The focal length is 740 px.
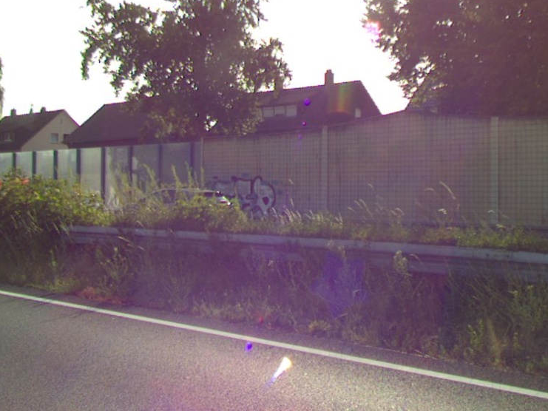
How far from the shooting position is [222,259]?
1006 cm

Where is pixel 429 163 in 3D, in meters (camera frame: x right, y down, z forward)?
(4.64, -1.23, 21.95)

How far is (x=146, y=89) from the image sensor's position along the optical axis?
37947 mm

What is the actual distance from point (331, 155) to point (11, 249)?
1303 centimetres

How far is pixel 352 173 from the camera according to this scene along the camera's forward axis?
23786mm

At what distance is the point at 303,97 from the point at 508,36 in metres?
34.9

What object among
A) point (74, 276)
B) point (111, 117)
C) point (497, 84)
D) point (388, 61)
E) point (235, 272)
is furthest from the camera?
point (111, 117)

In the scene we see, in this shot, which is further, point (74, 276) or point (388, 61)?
point (388, 61)

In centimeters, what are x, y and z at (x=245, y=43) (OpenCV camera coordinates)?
(-139, -788, 3642)

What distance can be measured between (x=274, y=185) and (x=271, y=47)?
595 inches

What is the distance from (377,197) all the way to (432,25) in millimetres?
5614

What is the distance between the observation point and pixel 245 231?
32.8 feet

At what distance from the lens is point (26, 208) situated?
14.3m

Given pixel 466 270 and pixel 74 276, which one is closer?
pixel 466 270

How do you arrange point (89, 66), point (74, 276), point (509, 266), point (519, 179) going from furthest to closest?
point (89, 66) > point (519, 179) > point (74, 276) > point (509, 266)

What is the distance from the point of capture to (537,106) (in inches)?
930

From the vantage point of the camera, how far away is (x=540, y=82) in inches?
964

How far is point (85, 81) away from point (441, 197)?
20.1m

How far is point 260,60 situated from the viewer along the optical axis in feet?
126

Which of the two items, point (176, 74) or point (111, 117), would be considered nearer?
point (176, 74)

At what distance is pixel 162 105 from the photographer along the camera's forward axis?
36.4m

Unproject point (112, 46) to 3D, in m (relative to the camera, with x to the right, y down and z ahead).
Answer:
(-7.67, -7.36, 34.80)

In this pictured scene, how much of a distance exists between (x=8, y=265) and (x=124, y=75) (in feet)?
76.8
